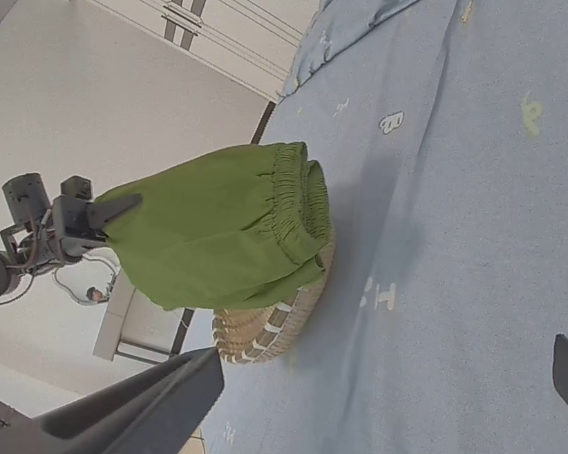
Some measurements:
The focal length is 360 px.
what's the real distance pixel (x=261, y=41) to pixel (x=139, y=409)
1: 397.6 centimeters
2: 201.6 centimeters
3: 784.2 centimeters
2
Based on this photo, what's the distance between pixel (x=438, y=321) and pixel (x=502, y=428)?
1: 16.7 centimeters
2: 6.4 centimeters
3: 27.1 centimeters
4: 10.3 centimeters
4
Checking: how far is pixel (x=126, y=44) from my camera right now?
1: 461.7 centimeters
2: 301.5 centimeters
2
